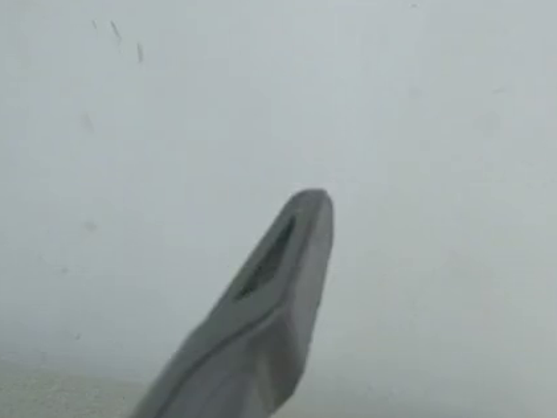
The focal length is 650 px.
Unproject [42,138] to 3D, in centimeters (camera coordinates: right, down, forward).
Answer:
(-17.3, -5.5, 56.1)

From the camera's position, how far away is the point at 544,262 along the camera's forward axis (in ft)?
1.711

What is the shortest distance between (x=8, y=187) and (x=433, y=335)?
0.360 m

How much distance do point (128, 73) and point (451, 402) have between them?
0.387 metres

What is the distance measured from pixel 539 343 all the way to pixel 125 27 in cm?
42.1

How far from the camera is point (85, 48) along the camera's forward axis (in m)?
0.528

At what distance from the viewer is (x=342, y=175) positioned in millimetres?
526

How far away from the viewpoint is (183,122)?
1.754 ft

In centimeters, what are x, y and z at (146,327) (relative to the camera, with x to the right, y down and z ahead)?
(-10.6, 10.0, 60.8)

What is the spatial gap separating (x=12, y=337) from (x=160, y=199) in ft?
0.616

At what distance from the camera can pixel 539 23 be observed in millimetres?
453

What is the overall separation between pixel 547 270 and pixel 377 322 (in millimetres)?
153

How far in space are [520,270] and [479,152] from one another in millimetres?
112

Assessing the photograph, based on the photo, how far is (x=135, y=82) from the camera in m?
0.531

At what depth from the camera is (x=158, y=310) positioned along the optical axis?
23.63 inches

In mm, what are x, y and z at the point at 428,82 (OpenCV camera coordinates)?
(111, -96, 486)

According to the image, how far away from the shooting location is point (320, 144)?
0.520 metres

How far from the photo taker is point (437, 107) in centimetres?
49.2
